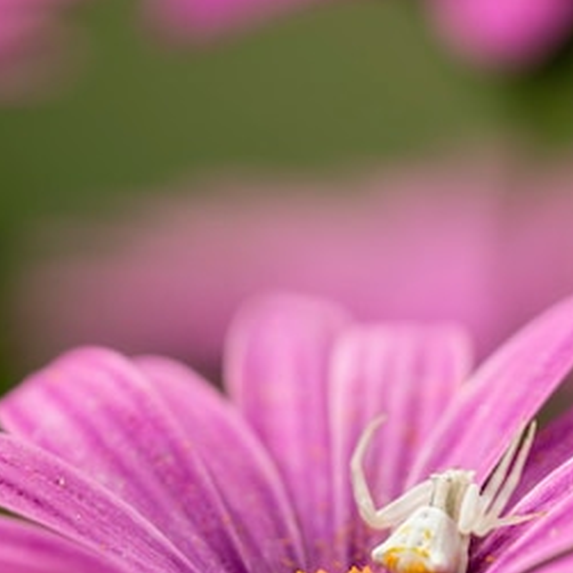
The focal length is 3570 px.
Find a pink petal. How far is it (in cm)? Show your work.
Location: (291, 405)
Edge pixels: (272, 297), (323, 567)
Span in pixels = √((323 − 272)² + (567 − 297)²) = 275 px
True span ≈ 1.4 cm
Depth = focal length × true span ÷ span in pixels = 3570 × 1.4 ÷ 275 = 18.2 cm
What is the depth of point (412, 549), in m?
0.170
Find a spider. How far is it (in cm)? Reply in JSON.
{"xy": [441, 512], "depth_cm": 16.9}
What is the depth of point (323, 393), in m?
0.184
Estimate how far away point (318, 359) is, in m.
0.185
